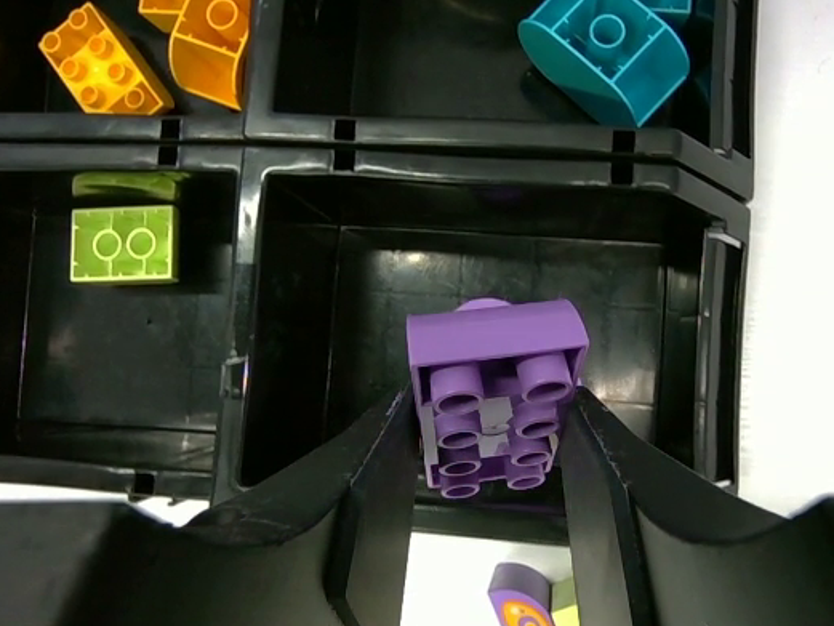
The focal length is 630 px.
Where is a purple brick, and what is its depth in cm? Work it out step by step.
Pixel: (497, 365)
Endpoints: (416, 406), (575, 384)
Apparent size = sqrt((575 - 416)^2 + (406 - 384)^2) = 161 px
Actual size: about 3.1 cm
Distance from the camera = focal length * actual size / apparent size = 630 * 3.1 / 161 = 12.1 cm
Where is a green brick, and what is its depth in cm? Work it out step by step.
Pixel: (122, 245)
Endpoints: (124, 208), (124, 282)
Apparent size = 282 - 208 = 74 px
Actual size: about 3.2 cm
Distance from the camera = focal length * actual size / apparent size = 630 * 3.2 / 74 = 27.2 cm
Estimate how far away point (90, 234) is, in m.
0.273
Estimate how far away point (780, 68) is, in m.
0.272
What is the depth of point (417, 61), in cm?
28.7
